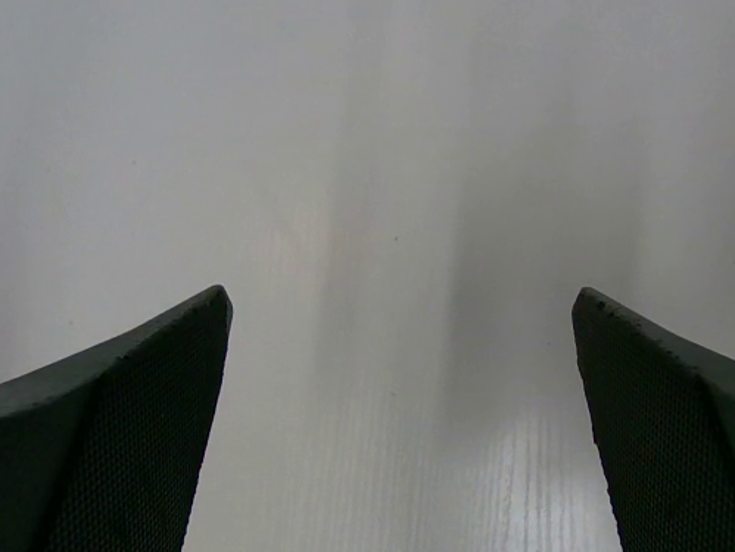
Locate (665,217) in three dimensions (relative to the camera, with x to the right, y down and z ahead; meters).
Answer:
(0.140, -0.028, 0.251)

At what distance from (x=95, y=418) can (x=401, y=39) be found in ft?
1.024

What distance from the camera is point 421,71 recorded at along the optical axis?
0.329 m

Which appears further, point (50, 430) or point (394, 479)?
point (394, 479)

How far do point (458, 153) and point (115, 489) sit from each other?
250mm

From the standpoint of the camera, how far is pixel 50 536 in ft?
0.258

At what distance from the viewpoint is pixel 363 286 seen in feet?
1.008

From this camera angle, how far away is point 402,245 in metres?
0.303

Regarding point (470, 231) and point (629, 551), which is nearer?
point (629, 551)

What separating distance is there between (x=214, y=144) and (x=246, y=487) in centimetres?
22.4

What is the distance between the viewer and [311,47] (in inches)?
14.74

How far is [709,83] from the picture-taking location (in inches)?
10.13

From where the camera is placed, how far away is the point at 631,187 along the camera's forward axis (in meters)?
0.261

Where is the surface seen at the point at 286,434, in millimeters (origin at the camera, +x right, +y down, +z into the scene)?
(-42, 84, 304)

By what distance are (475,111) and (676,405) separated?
9.61 inches

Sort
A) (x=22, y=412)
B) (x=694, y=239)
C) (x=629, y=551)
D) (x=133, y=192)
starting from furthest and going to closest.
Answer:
1. (x=133, y=192)
2. (x=694, y=239)
3. (x=629, y=551)
4. (x=22, y=412)

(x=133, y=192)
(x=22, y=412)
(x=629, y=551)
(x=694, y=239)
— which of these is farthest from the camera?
(x=133, y=192)

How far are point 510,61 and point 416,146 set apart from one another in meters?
0.070

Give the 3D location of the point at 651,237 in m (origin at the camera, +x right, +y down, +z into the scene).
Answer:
(0.133, -0.019, 0.251)

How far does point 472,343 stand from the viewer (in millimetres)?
274

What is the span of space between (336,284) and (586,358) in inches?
7.57

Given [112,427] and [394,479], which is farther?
[394,479]

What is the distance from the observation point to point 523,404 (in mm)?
257
